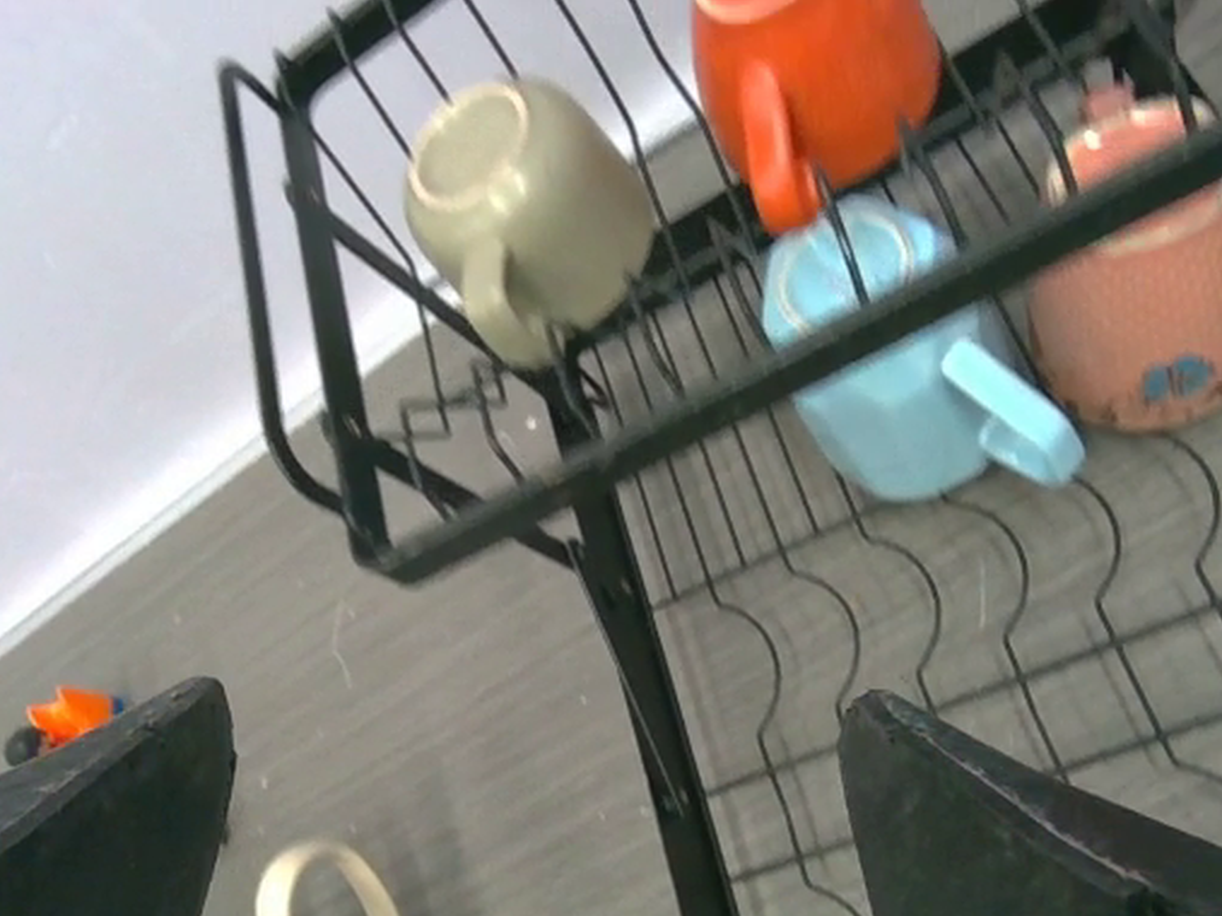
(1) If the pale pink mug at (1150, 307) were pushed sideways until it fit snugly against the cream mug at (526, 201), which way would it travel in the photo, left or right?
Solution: left
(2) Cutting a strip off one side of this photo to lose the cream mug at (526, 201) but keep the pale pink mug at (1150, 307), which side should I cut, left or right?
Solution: left
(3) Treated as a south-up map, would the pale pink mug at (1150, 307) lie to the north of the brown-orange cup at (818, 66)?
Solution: yes
